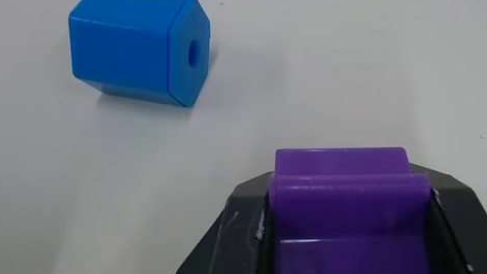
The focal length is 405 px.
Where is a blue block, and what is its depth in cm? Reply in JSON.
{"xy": [140, 43], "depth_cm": 11.5}
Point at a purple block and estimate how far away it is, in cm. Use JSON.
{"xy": [349, 227], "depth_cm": 7.6}
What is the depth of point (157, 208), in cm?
11.1
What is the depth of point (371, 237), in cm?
7.7
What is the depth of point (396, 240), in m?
0.077
